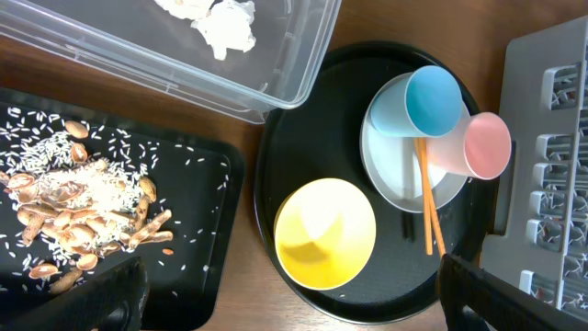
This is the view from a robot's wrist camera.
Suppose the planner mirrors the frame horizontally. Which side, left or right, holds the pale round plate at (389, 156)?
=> left
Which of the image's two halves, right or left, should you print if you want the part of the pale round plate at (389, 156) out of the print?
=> left
